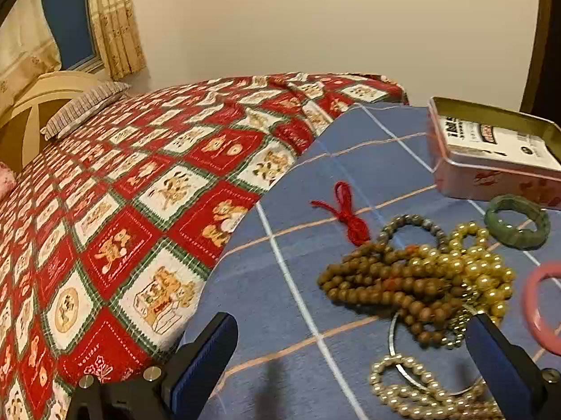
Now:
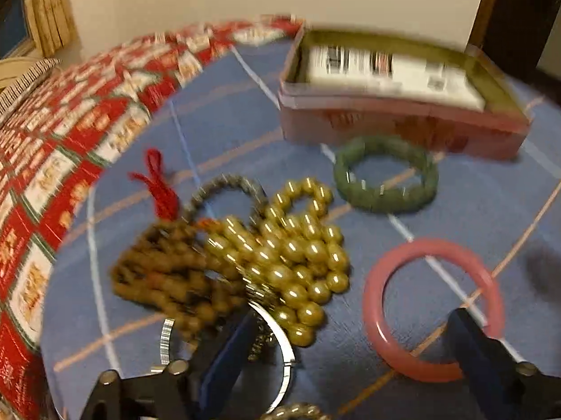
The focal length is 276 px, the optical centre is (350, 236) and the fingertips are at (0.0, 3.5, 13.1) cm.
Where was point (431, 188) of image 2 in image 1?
[546, 231]
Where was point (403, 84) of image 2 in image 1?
[506, 150]
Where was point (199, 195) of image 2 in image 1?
[390, 227]
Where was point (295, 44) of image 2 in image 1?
[435, 115]
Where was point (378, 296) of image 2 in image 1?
[531, 301]
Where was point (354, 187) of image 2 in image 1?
[503, 229]
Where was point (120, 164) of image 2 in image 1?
[287, 191]
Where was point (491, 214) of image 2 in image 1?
out of view
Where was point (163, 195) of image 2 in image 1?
[356, 224]
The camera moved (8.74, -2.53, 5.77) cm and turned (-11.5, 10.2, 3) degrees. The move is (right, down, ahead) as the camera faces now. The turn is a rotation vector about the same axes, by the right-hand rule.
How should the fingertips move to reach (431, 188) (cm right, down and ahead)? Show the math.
In image 1: (546, 231)
Lens distortion: too large to triangulate
Depth by eye ≈ 16.8 cm
Right of the camera ≈ 5.2 cm
Down from the camera ≈ -3.1 cm
Offset = (right, down, depth) - fingertips = (5.2, -3.1, 16.8) - (0.0, 3.5, 13.1) = (5.2, -6.6, 3.7) cm
If I closed now, would that point be between the fingertips? no
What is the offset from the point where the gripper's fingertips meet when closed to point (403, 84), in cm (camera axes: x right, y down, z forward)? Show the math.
In image 1: (506, 150)
Lens distortion: too large to triangulate
Depth by eye ≈ 25.5 cm
Right of the camera ≈ 5.6 cm
Down from the camera ≈ -16.1 cm
Offset = (right, down, depth) - fingertips = (5.6, -16.1, 25.5) - (0.0, 3.5, 13.1) = (5.6, -19.6, 12.4) cm
If I closed now, would that point be between the fingertips? no
